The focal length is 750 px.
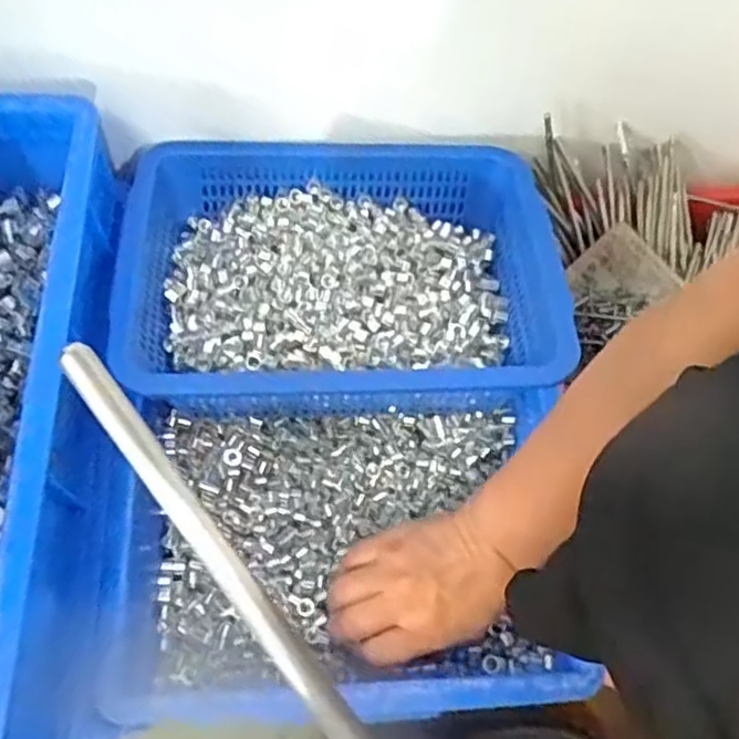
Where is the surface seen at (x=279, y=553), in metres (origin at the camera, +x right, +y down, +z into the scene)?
(-0.067, 0.137, 0.560)

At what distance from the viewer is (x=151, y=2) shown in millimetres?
530

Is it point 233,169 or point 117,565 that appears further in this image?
point 233,169

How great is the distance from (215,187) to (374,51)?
166mm

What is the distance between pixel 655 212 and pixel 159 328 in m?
0.432

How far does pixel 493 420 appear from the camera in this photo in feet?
1.901

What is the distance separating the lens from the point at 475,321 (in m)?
0.586

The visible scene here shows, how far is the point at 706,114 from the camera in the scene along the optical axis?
0.662 metres

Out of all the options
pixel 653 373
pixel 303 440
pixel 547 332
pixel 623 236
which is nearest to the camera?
pixel 653 373

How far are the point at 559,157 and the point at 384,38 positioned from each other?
19.9 centimetres

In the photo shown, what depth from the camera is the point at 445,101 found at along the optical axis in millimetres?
625

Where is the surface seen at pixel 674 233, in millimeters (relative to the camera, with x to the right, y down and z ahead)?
(271, -120, 668)

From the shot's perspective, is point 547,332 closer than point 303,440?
Yes

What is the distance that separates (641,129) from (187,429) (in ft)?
1.541

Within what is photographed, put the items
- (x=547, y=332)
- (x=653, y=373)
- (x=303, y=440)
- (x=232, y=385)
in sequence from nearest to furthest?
(x=653, y=373) → (x=232, y=385) → (x=547, y=332) → (x=303, y=440)

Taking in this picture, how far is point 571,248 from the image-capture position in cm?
67.6

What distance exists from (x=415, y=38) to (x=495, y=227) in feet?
0.525

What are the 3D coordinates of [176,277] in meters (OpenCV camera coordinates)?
(-0.148, -0.071, 0.575)

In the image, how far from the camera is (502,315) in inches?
23.14

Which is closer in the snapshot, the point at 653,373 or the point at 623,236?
the point at 653,373

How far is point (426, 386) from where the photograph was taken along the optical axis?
0.482 m

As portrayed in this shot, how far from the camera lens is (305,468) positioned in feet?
1.939

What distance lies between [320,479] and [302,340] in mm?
113
